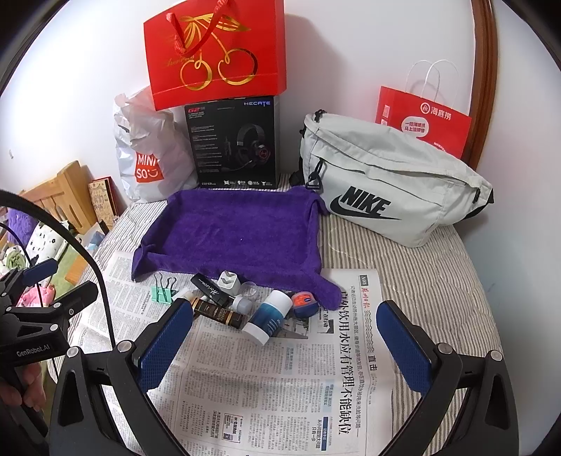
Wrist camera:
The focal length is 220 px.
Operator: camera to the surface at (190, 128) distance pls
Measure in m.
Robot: It's 0.425 metres away.
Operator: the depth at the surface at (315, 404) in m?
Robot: The camera is 0.205 metres from the surface at (315, 404).
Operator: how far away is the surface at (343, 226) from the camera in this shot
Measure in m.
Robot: 0.436 metres, roughly.
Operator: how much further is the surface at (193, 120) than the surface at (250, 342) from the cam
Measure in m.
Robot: 0.140 metres behind.
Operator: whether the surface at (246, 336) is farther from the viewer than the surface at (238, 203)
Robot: no
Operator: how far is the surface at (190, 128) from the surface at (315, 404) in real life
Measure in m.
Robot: I get 0.574 metres.
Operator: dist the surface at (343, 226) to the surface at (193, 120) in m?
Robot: About 0.416 metres, straight-line.
